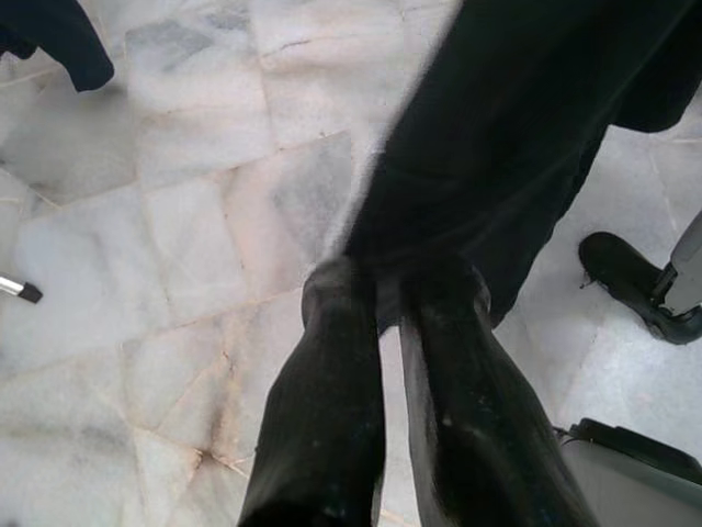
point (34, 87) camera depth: 91.6cm
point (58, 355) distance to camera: 79.7cm
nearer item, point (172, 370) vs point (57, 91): point (172, 370)
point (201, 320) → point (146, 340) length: 10.7cm
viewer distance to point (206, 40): 87.2cm
